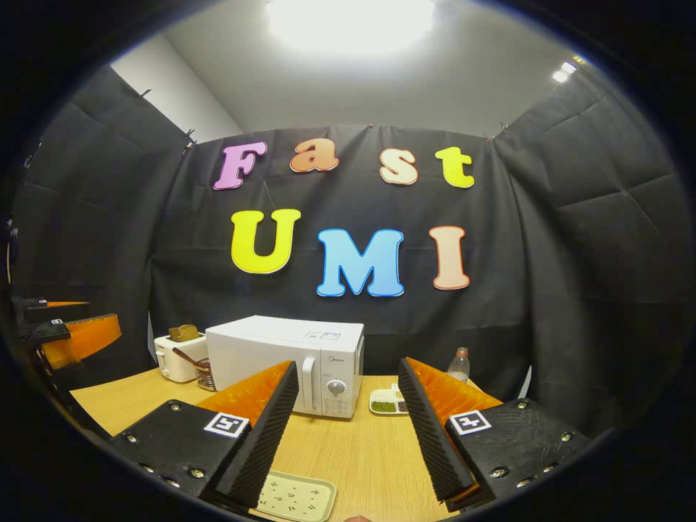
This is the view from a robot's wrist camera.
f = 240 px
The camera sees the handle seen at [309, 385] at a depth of 44.0 centimeters.
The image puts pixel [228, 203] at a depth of 100.5 centimeters.
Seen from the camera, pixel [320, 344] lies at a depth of 47.5 centimeters.
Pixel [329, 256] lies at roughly 92.6 centimeters from the camera.
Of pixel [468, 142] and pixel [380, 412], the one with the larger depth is pixel [468, 142].
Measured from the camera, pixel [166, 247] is 94.4 centimeters away.
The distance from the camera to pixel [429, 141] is 102.4 centimeters.
